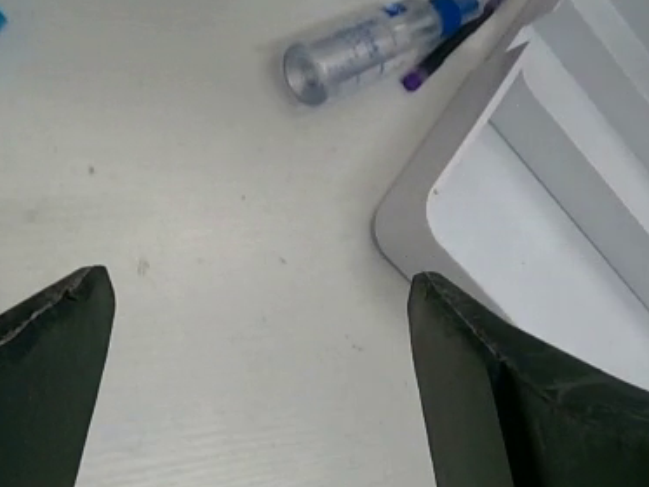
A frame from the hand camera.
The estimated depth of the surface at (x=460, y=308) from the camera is 11.9 cm.
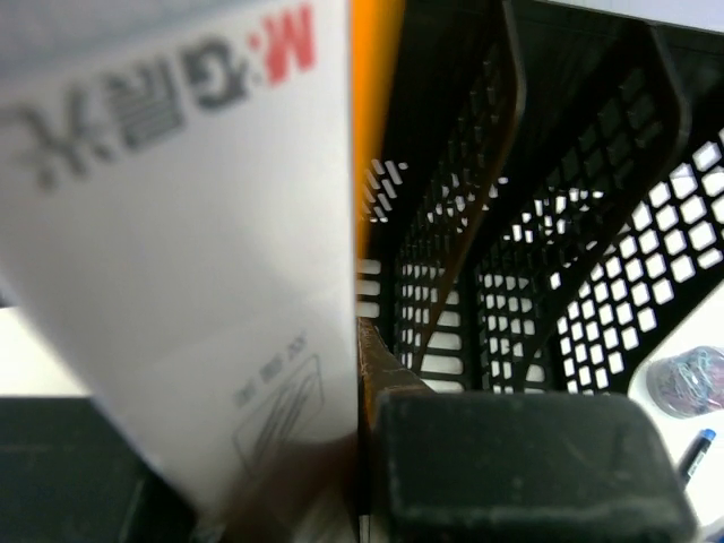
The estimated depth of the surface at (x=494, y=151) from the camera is 21.4 cm.
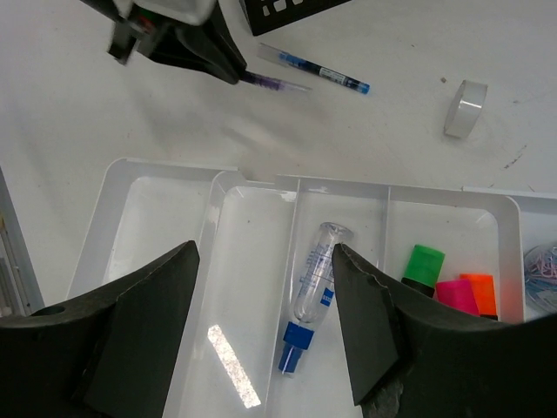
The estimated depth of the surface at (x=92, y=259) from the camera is 32.6 cm.
